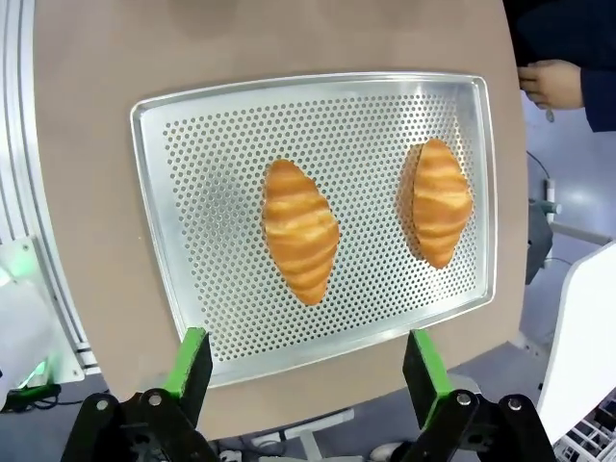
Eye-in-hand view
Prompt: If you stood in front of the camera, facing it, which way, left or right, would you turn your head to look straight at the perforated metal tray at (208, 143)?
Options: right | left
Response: right

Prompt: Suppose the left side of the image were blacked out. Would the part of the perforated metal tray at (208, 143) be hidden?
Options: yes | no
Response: yes

